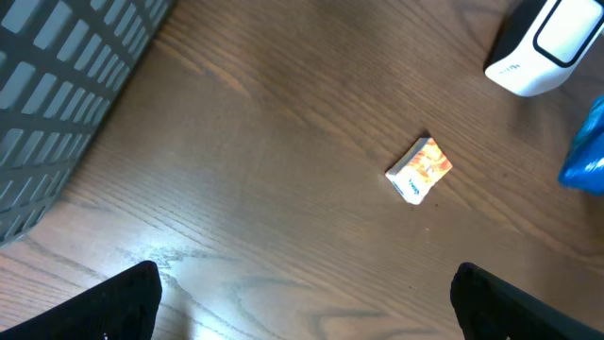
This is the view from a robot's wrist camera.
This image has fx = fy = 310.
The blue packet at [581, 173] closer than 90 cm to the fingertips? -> Yes.
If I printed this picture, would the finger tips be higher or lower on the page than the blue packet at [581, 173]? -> Lower.
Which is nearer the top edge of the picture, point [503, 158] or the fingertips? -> Point [503, 158].
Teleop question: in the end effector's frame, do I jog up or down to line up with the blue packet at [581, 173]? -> Down.
